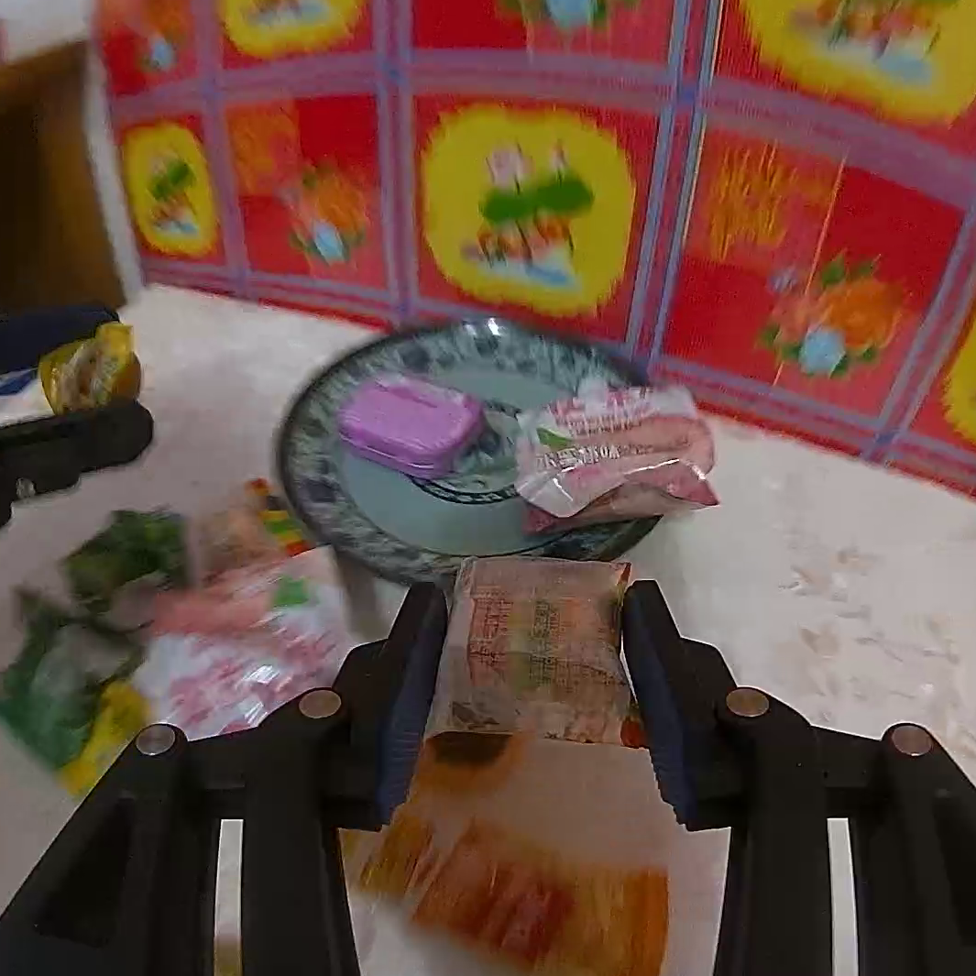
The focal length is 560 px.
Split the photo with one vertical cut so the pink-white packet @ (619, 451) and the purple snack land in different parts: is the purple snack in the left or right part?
left
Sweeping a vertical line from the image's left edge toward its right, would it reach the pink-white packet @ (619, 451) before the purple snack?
no
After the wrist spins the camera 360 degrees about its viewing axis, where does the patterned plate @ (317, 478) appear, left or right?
left
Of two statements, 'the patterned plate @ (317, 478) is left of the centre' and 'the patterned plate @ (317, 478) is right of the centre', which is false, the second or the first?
the second
